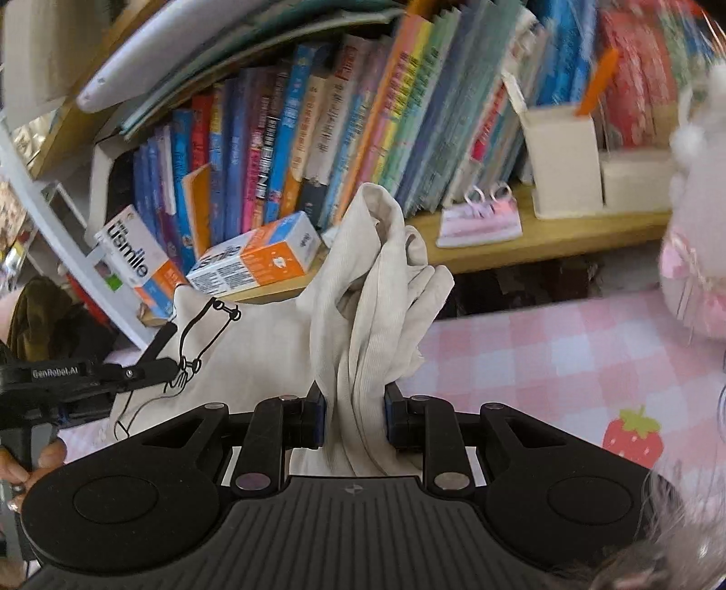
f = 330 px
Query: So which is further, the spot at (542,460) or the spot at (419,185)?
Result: the spot at (419,185)
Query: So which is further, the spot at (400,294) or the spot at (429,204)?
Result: the spot at (429,204)
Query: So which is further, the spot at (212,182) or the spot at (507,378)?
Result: the spot at (212,182)
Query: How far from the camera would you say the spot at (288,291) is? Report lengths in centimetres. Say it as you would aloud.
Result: thirty-one centimetres
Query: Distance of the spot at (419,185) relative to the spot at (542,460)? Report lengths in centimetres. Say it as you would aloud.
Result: twenty-five centimetres
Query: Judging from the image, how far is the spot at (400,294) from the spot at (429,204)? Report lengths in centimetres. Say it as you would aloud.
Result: eighteen centimetres
